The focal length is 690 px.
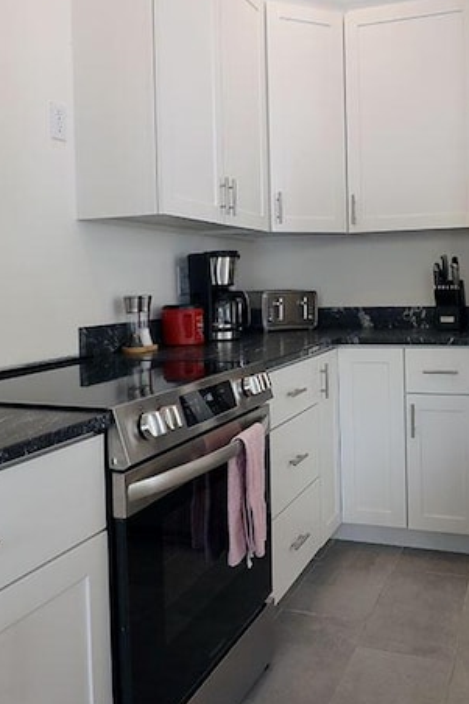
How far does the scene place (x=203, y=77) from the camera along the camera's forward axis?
2474 millimetres

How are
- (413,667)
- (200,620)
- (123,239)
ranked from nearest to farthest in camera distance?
1. (200,620)
2. (413,667)
3. (123,239)

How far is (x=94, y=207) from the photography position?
2.31 meters

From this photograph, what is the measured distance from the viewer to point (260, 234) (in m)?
3.31

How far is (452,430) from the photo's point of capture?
2790mm

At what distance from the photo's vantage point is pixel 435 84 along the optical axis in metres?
2.93

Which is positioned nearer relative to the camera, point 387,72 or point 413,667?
point 413,667

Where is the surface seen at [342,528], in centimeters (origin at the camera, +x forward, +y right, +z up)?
(314, 49, -79)

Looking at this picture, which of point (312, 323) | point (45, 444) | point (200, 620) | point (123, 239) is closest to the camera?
point (45, 444)

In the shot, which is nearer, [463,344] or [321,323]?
[463,344]

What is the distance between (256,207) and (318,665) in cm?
177

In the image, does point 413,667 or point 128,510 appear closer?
point 128,510

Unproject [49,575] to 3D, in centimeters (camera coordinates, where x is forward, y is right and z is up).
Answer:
(126, -32, -38)

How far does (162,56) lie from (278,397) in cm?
118

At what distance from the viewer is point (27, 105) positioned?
210 centimetres

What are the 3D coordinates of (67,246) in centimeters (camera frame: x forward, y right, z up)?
(231, -54, 36)

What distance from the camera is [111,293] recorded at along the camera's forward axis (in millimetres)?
2543

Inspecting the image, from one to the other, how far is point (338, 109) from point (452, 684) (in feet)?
7.84

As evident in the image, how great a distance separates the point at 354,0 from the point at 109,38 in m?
1.38

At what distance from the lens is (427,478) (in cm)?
286

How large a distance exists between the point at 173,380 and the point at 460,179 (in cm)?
185

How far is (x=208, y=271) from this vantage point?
9.49 ft

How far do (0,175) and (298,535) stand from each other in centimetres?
155
